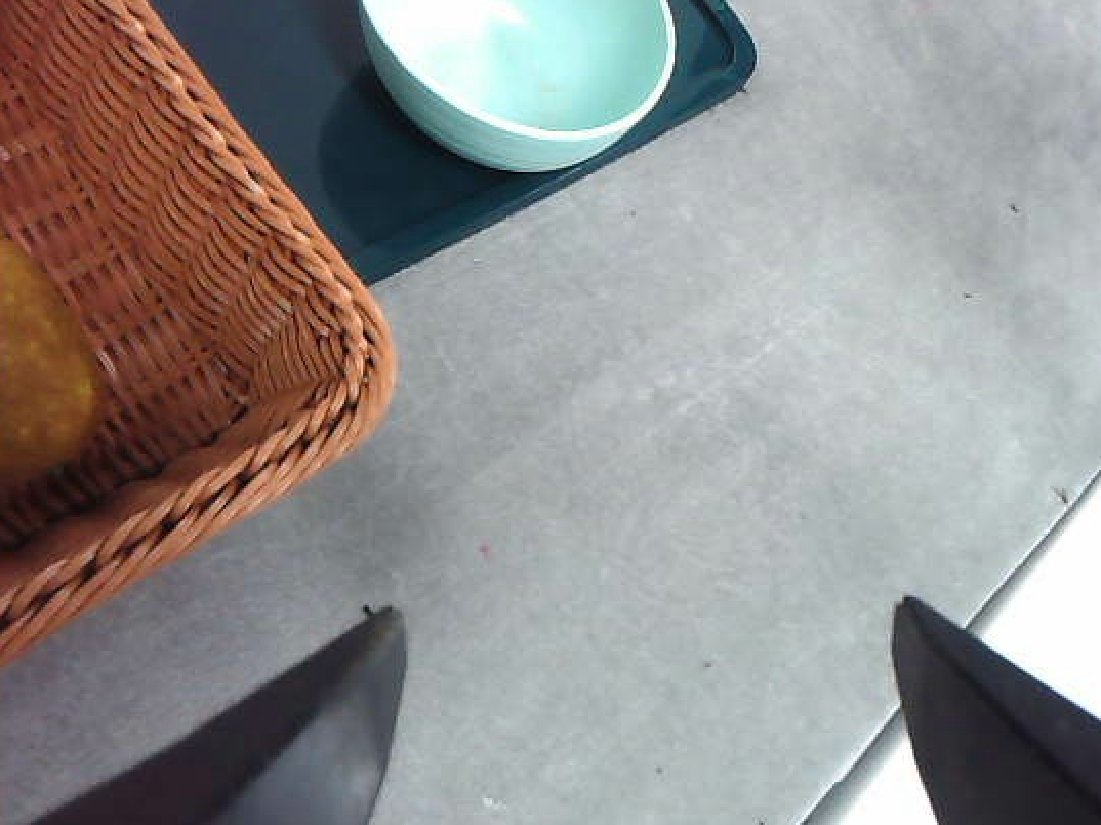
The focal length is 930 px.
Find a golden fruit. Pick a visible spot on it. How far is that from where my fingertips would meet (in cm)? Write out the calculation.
Where the fingertips would meet: at (661, 629), depth: about 12.3 cm
Golden fruit: at (27, 380), depth: about 24.2 cm
Ahead = object depth - fingertip depth = 24.2 - 12.3 = 11.9 cm
Right of the fingertips: about -16.3 cm
Down from the fingertips: about -3.6 cm
Distance = sqrt(ahead^2 + right^2 + down^2) = sqrt(11.9^2 + (-16.3)^2 + (-3.6)^2) = 20.5 cm
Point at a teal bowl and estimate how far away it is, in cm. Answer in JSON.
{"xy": [519, 29], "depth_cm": 40.1}
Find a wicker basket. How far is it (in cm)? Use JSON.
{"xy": [187, 282], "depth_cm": 29.9}
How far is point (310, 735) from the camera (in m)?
0.094
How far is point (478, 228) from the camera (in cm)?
37.0
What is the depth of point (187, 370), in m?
0.299
